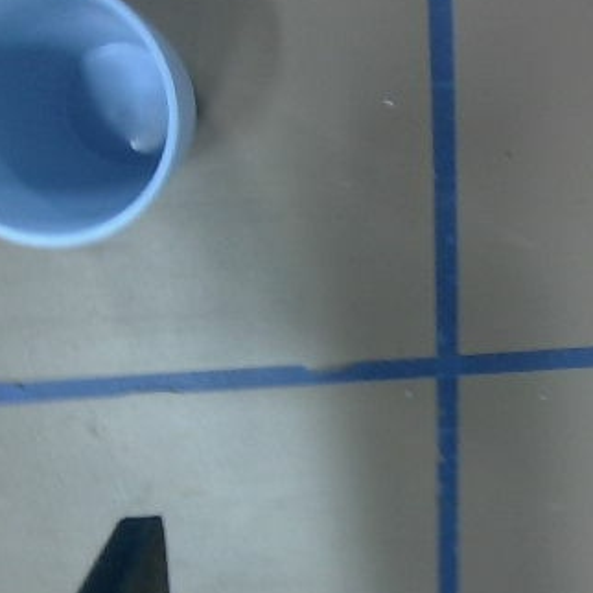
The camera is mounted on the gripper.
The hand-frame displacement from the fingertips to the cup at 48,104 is 0.14 m left, 0.08 m up and 0.19 m forward.
